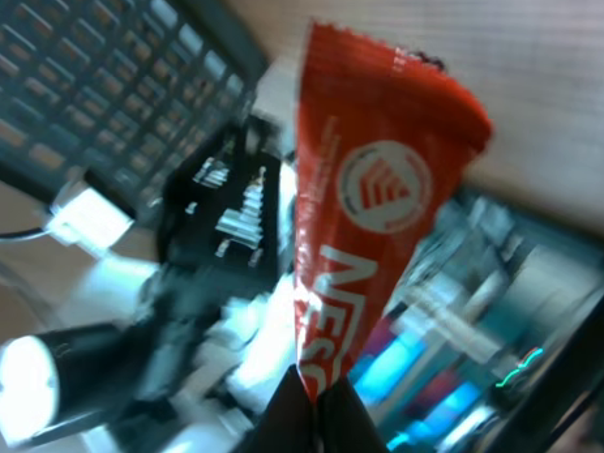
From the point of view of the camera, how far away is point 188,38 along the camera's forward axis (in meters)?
0.44

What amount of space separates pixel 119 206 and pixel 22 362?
0.342 ft

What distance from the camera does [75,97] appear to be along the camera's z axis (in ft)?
1.31

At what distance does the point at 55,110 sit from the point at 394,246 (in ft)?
1.35

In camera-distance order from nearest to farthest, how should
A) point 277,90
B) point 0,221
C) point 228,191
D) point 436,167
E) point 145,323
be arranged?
1. point 436,167
2. point 228,191
3. point 145,323
4. point 277,90
5. point 0,221

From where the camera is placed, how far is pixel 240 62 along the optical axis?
1.594 feet

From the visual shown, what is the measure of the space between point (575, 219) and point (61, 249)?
3.035ft

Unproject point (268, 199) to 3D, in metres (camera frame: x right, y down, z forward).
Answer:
(-0.020, -0.016, 0.249)

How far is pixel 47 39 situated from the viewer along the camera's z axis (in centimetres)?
37.1

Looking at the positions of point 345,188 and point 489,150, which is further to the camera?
point 489,150

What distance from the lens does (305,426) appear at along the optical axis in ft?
0.21

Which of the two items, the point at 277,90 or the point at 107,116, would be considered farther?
the point at 277,90

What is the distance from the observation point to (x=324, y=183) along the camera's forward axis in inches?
3.09

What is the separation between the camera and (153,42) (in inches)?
16.64

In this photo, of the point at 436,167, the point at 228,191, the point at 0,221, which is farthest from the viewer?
the point at 0,221

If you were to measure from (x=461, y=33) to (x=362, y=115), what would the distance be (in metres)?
0.18

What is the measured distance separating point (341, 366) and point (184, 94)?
17.17 inches

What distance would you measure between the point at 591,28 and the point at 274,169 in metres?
0.16

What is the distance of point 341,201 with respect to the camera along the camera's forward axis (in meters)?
0.08

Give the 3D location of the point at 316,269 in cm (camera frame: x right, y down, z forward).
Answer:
(0.3, 0.8, 8.0)

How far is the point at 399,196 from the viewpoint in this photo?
2.95 inches

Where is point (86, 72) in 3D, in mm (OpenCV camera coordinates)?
(-199, -143, 397)

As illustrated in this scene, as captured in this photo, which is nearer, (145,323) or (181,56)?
(145,323)
